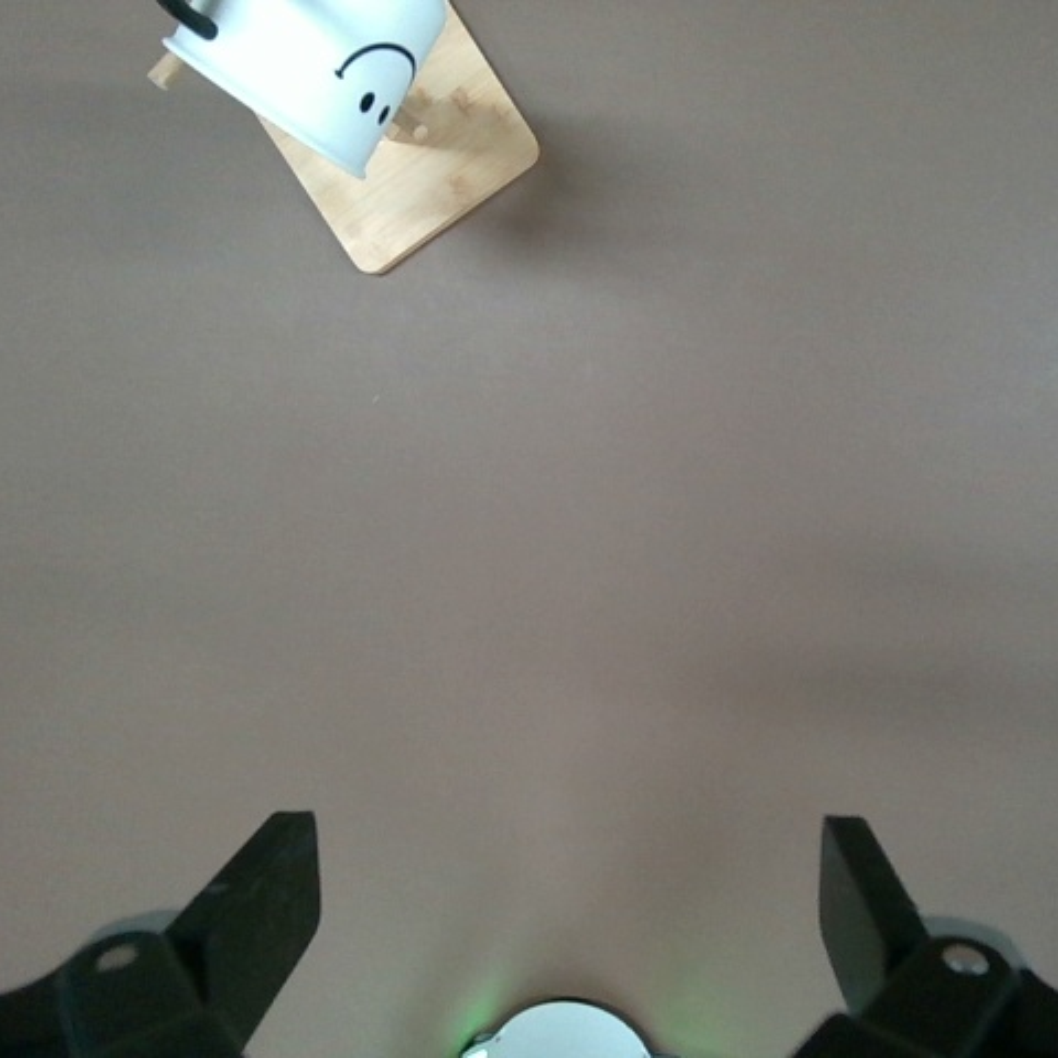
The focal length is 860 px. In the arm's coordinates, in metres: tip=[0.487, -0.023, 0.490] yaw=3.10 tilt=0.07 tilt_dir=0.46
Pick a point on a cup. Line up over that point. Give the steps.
Cup: at (325, 67)
Where the gripper would land: (653, 539)
Offset right in the picture ≈ -0.123 m
Offset up in the picture ≈ 0.235 m
Picture right, in the arm's axes = (cos(yaw), sin(yaw)) = (cos(3.10), sin(3.10)) = (-0.999, 0.042)
Picture up, in the arm's axes = (-sin(yaw), cos(yaw)) = (-0.042, -0.999)
Move = offset right × picture right + offset up × picture up = -0.123 × (-0.999, 0.042) + 0.235 × (-0.042, -0.999) = (0.113, -0.240) m
Goal = tip + move = (0.487, -0.023) + (0.113, -0.240) = (0.600, -0.263) m
Length of the move = √(0.113² + (-0.240)²) = 0.265 m
Lined up already (within 0.02 m)? 0.265 ≥ 0.02, so no
